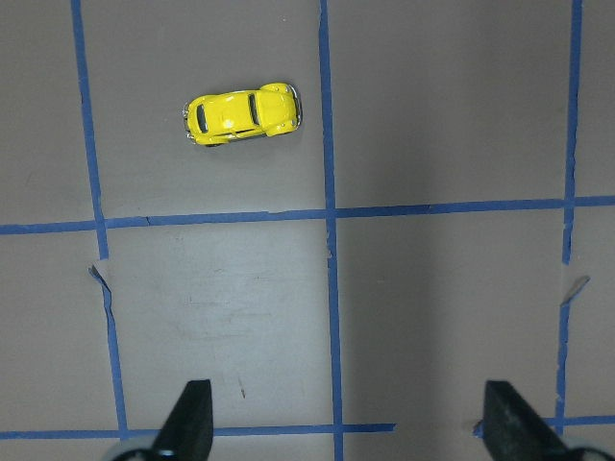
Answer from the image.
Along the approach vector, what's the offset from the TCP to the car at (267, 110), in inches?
10.6 inches.
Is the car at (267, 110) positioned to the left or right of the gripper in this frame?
Left.
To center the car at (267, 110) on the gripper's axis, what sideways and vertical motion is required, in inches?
2.0 inches to the left, 5.6 inches up.
